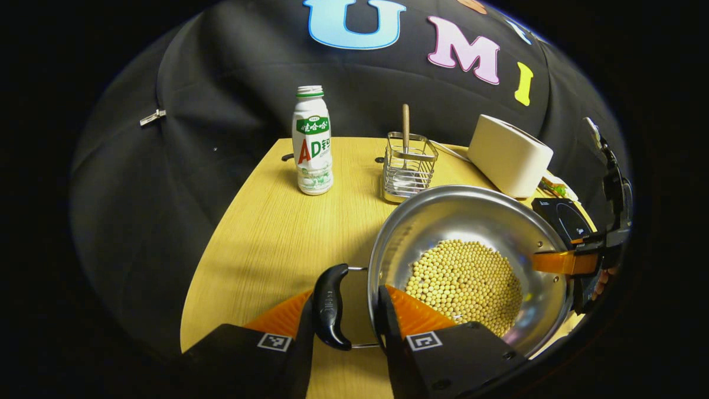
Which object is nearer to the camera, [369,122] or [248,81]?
[248,81]

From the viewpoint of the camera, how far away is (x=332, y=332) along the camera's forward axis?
3.74 inches

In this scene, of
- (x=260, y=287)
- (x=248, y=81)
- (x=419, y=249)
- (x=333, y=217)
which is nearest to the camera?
(x=260, y=287)

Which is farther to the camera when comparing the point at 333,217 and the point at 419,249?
the point at 333,217

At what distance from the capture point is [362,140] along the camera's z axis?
1.794 ft

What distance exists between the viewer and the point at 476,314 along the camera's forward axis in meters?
0.151

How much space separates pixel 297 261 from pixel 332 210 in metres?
0.109

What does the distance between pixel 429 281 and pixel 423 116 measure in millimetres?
646

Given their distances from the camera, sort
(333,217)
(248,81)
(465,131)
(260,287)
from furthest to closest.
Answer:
1. (465,131)
2. (248,81)
3. (333,217)
4. (260,287)

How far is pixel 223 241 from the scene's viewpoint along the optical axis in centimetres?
21.4

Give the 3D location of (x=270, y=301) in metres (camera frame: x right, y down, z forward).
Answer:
(-0.089, 0.122, 0.162)

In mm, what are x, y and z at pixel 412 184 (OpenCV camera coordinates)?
(94, -28, 302)

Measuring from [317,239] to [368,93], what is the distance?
547 mm

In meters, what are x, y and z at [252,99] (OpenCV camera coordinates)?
(-0.311, -0.350, 0.447)

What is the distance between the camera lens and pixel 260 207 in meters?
0.280

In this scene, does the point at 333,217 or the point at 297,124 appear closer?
the point at 297,124

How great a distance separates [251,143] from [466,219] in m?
0.635

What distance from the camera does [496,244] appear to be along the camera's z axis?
22.8 centimetres

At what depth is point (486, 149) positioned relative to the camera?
402 millimetres

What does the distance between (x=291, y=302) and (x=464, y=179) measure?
0.450 m

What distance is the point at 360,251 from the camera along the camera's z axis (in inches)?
9.17

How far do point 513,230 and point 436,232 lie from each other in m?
0.139

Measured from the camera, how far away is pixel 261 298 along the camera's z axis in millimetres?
162
